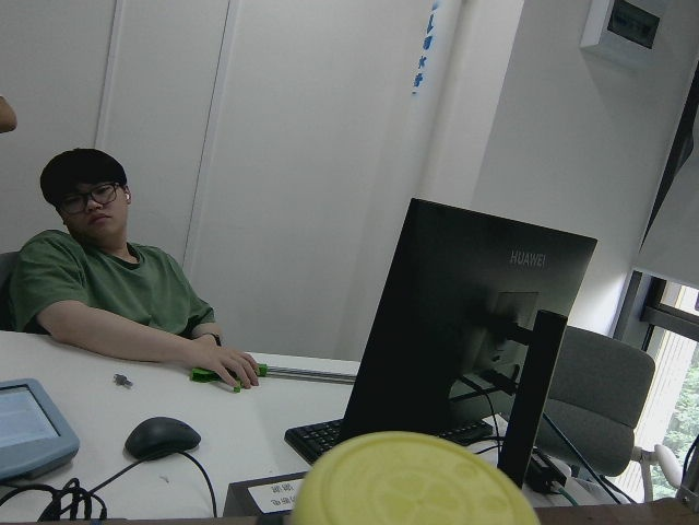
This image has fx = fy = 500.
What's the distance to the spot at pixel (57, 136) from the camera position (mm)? 2010 millimetres
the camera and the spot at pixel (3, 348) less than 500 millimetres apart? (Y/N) N
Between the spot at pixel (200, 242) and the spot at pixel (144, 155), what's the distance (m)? 0.435 metres
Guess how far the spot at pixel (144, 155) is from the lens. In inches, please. 84.1 inches
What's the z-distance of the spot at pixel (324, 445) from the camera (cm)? 83.1 centimetres
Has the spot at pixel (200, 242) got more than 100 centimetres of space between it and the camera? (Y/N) Y
